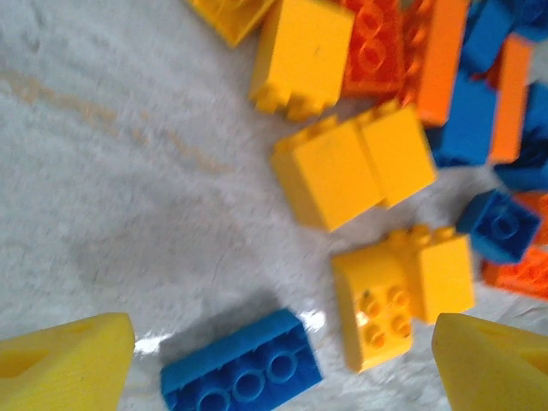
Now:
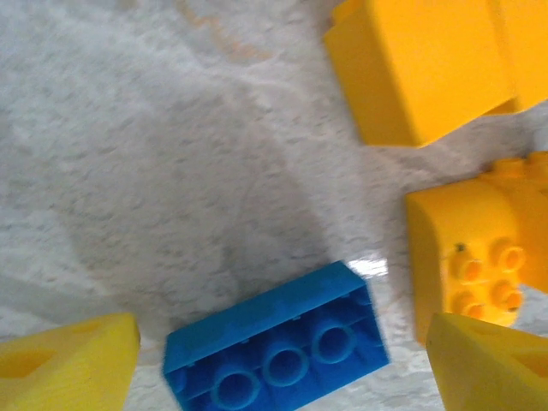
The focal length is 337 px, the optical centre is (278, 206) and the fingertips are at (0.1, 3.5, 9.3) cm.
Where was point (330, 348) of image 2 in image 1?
[280, 370]
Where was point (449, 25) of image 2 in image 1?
[340, 160]
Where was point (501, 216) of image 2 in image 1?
[392, 270]
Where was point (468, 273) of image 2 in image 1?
[373, 311]
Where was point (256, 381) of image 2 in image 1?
[227, 398]
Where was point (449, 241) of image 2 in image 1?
[358, 289]
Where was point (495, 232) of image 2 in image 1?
[389, 281]
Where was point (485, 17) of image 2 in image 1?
[361, 155]
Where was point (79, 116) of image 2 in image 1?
[104, 214]
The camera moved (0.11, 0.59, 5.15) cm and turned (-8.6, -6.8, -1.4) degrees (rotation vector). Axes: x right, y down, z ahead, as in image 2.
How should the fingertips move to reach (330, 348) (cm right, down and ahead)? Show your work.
In image 1: (280, 370)
Lens distortion: small
With the camera's turn undone = (280, 370) rotated by (8.6, 6.8, 1.4) degrees = (316, 313)
Parallax in y = 313 − 348 = -35 px
Pixels from centre = 313 − 206 = 107 px
Depth = (focal length × move down − pixels from centre × move ahead) / parallax = (337 × 0.59 − 107 × 5.15) / (-35) = (198.83 − 551.05) / (-35) = -352.22 / (-35) = 10.1 cm
Right of the camera = (x − centre x) × depth / focal length = (330 − 278) × 10.1 / 337 = 1.6 cm
Down from the camera = (y − centre y) × depth / focal length = (348 − 206) × 10.1 / 337 = 4.3 cm
Offset = (right, down, depth) − fingertips = (1.6, 4.3, 10.1) − (0.1, 3.5, 9.3) = (1.5, 0.8, 0.8) cm
If I closed now, would that point be between the fingertips? maybe
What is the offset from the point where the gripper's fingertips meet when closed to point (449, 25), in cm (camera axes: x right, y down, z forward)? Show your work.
In image 1: (340, 160)
Lens distortion: small
With the camera's turn undone = (340, 160) rotated by (8.6, 6.8, 1.4) degrees = (387, 107)
Parallax in y = 107 − 25 = 82 px
Pixels from centre = 107 − 206 = -99 px
Depth = (focal length × move down − pixels from centre × move ahead) / parallax = (337 × 0.59 − (-99) × 5.15) / 82 = (198.83 − (-509.85)) / 82 = 708.68 / 82 = 8.6 cm
Right of the camera = (x − centre x) × depth / focal length = (449 − 278) × 8.6 / 337 = 4.4 cm
Down from the camera = (y − centre y) × depth / focal length = (25 − 206) × 8.6 / 337 = -4.6 cm
Offset = (right, down, depth) − fingertips = (4.4, -4.6, 8.6) − (0.1, 3.5, 9.3) = (4.3, -8.1, -0.7) cm
If I closed now, would that point be between the fingertips? no
